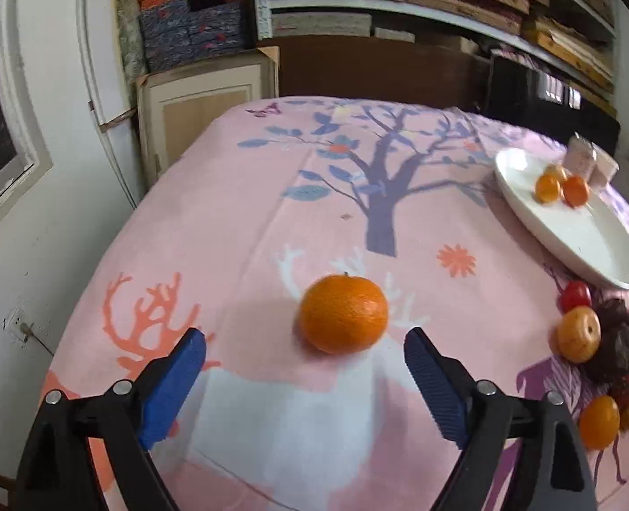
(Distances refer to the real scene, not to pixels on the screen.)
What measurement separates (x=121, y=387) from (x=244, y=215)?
0.591 ft

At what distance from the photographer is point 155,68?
0.930 meters

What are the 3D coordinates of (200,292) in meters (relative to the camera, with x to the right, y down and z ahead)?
(-0.075, 0.025, 0.169)

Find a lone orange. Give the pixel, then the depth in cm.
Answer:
(344, 314), 12.5 cm

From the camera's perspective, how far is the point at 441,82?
0.866 m

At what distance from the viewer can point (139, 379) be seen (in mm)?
69

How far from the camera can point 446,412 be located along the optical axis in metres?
0.070

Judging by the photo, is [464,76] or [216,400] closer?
[216,400]

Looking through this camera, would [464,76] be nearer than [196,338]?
No

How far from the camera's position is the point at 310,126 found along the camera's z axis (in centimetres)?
37.9

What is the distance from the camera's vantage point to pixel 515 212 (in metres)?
0.219

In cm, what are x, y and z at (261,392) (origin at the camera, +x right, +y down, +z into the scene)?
(-2.7, 7.1, 12.7)

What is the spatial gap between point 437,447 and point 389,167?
0.889 feet

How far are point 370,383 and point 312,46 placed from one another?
1.131 meters

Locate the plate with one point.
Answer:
(571, 228)

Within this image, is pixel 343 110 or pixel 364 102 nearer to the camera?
pixel 343 110

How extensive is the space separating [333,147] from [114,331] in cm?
30.6

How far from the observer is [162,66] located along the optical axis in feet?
3.059

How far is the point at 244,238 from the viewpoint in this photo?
20.5cm
